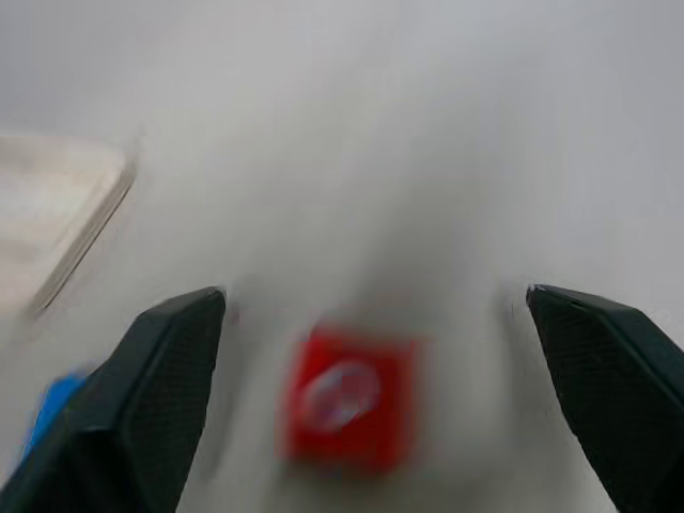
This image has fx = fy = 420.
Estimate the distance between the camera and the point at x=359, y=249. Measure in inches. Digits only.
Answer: 5.4
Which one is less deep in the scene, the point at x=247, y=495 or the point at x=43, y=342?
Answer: point at x=247, y=495
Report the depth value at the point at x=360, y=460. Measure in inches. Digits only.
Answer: 3.8
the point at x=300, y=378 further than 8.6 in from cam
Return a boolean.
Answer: false
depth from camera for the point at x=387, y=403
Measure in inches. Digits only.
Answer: 4.0
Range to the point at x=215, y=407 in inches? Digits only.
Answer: 4.3
